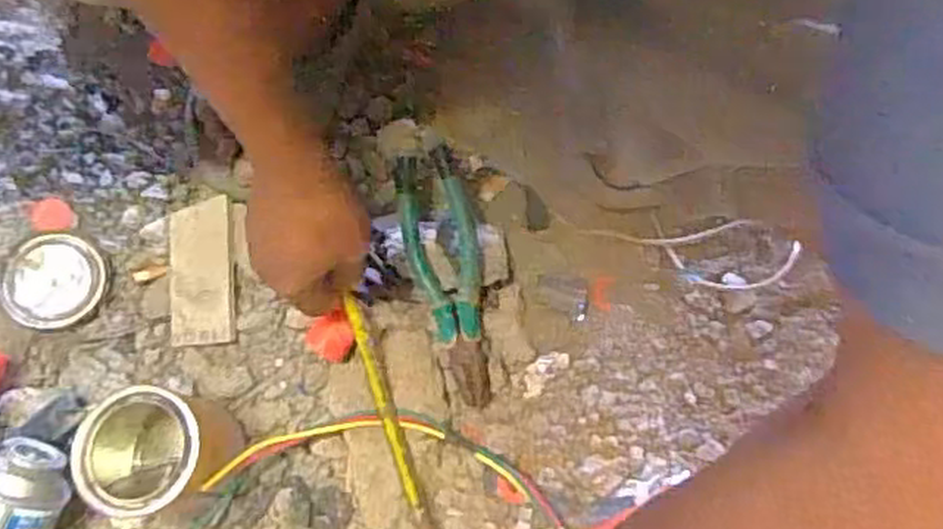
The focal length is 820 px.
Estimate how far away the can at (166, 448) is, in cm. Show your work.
Endpoints: (81, 502), (223, 410)
Real size ≈ 12.2 cm
Size in pixels = √((223 − 81)² + (502 − 410)²) = 169 px
Depth = focal length × real size / size in pixels = 820 × 12.2 / 169 = 59.2 cm
